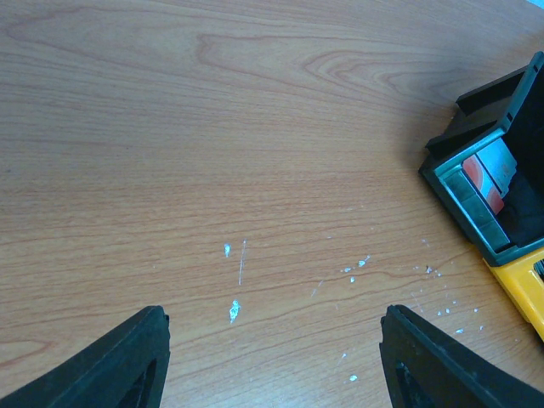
Input: What's nearer the camera in this picture, the point at (384, 230) or the point at (192, 213)?
Output: The point at (192, 213).
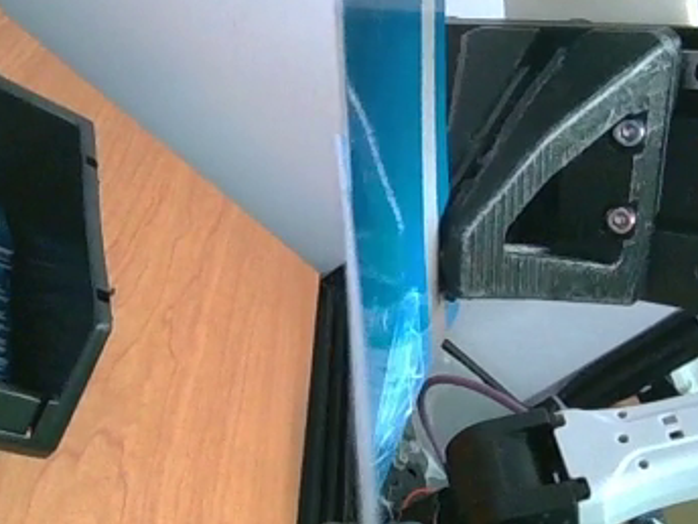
Input: What's nearer the camera in this picture, the point at (382, 234) or the point at (74, 368)?
Output: The point at (382, 234).
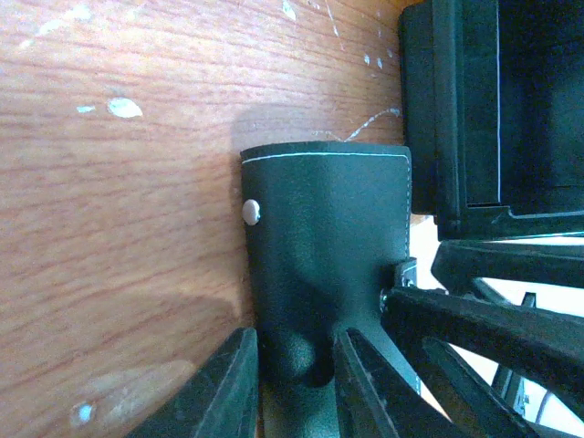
Input: What's nearer the camera in this picture, the point at (185, 26) or the point at (356, 223)?
Output: The point at (185, 26).
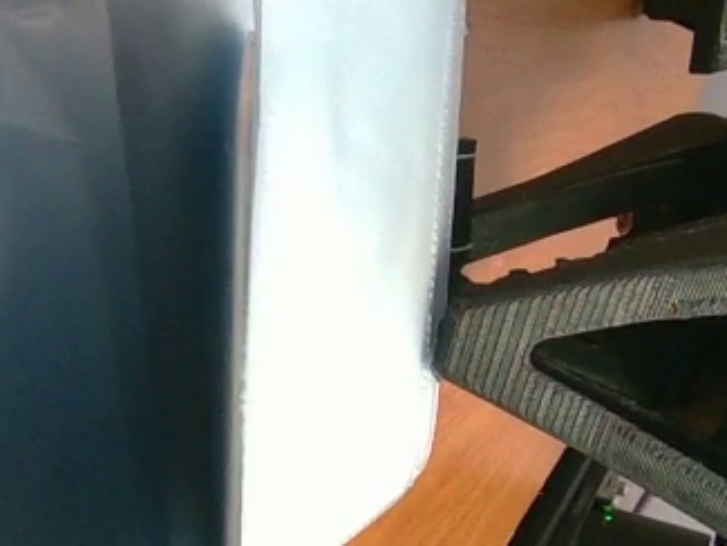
Input: What's nearer the camera in this picture, the point at (115, 41) or the point at (656, 390)?
Output: The point at (115, 41).
